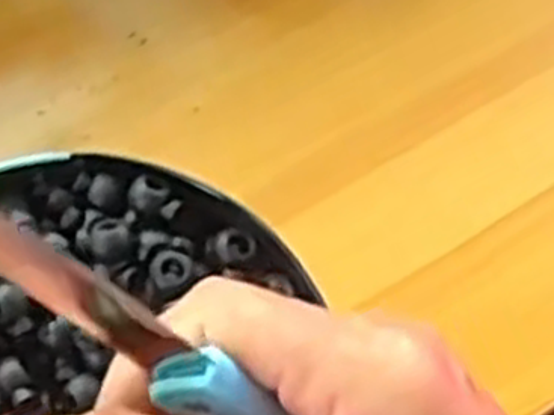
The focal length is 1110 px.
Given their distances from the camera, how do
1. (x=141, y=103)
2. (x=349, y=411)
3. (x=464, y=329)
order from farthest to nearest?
1. (x=141, y=103)
2. (x=464, y=329)
3. (x=349, y=411)

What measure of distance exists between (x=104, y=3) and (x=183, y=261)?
0.19 meters

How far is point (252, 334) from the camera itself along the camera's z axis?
0.786ft

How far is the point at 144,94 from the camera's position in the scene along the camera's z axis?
497 mm

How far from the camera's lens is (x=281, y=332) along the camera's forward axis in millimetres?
239

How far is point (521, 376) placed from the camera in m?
0.44

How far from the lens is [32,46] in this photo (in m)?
0.51

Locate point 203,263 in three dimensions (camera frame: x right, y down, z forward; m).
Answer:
(-0.026, 0.020, 0.393)

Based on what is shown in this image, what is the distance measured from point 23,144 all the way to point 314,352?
278mm

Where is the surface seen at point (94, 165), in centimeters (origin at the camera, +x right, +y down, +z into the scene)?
(-6.6, -1.5, 40.0)

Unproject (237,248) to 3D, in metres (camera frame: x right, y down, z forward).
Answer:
(-0.014, 0.014, 0.391)

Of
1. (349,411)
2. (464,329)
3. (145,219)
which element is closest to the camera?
(349,411)

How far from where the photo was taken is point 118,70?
504mm

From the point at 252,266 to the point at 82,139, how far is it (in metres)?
0.13

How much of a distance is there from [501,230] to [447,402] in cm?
25.1

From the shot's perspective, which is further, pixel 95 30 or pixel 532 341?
pixel 95 30

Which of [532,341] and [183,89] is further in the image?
[183,89]

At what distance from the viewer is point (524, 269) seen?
18.32 inches

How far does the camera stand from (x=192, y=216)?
0.39 metres

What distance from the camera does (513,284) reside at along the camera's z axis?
0.46 meters

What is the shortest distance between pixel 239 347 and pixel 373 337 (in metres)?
0.03

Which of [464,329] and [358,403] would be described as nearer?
[358,403]
